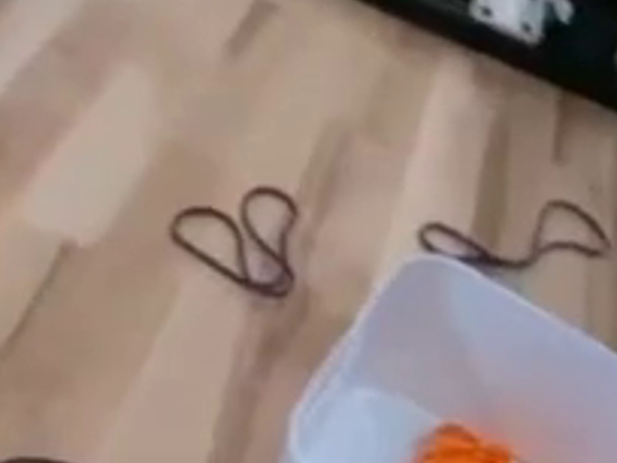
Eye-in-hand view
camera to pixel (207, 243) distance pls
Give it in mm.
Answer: Around 492 mm.
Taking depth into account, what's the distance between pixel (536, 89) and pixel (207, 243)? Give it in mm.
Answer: My estimate is 316 mm.
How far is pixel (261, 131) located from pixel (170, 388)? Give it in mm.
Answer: About 199 mm.
